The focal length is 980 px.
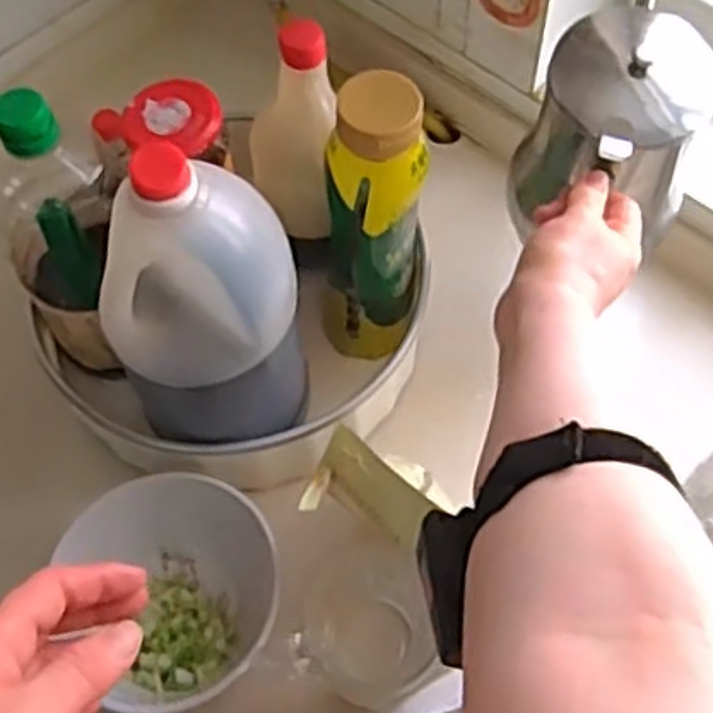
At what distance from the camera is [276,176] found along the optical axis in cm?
72.4

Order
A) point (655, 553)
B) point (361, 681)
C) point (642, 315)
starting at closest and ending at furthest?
point (655, 553)
point (361, 681)
point (642, 315)

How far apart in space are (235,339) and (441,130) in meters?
0.425

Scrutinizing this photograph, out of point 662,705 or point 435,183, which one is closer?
point 662,705

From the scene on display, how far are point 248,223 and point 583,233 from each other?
0.185 m

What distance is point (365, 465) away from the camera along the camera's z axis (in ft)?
1.918

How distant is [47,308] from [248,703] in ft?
1.006

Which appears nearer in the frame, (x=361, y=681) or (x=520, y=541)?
(x=520, y=541)

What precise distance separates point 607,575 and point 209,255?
0.282m

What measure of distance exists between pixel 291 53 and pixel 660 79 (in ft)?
0.783

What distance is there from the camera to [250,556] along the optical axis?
716mm

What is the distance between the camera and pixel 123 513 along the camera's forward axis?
0.684m

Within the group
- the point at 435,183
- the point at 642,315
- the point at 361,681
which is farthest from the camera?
the point at 642,315

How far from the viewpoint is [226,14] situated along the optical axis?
1018mm

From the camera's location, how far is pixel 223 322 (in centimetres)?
55.4

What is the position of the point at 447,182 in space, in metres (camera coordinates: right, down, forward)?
(0.081, -0.156, 0.867)

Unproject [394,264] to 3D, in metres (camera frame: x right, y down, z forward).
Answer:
(0.026, -0.064, 0.671)

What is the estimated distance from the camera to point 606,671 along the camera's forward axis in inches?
11.69

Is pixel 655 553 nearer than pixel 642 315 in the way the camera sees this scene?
Yes

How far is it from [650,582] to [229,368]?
1.008 ft

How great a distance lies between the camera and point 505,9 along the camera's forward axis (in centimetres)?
76.9

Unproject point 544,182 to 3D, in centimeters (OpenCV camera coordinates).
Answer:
(12.9, -12.0, 66.6)

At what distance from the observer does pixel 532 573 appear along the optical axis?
0.346 metres
